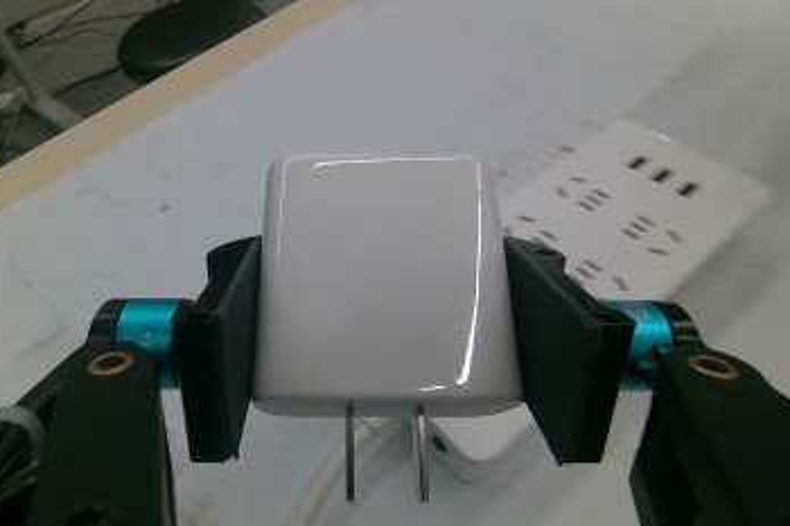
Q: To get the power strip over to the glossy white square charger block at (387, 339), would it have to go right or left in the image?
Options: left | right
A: left
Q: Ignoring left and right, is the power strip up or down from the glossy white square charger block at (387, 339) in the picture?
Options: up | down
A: up
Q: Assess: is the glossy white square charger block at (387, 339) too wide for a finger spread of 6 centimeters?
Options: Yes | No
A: No
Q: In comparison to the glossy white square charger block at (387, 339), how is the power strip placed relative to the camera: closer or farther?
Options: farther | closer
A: farther
